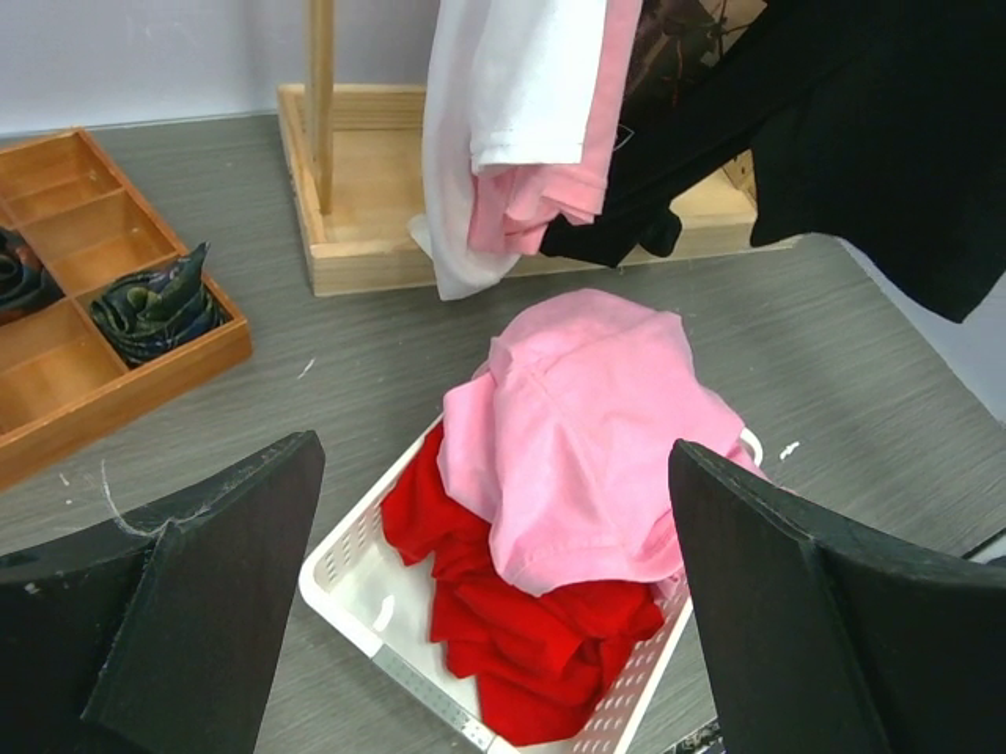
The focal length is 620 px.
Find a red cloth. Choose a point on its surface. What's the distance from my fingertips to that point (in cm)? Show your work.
Where the fingertips would meet: at (494, 450), depth: about 14.9 cm
Red cloth: at (543, 655), depth: about 38.1 cm
Forward = object depth - fingertip depth = 38.1 - 14.9 = 23.2 cm
Right of the fingertips: about 2.7 cm
Down from the fingertips: about 15.4 cm
Straight-line distance = sqrt(forward^2 + right^2 + down^2) = sqrt(23.2^2 + 2.7^2 + 15.4^2) = 28.0 cm
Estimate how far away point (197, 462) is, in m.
0.454
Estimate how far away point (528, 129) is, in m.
0.247
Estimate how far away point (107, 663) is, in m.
0.069
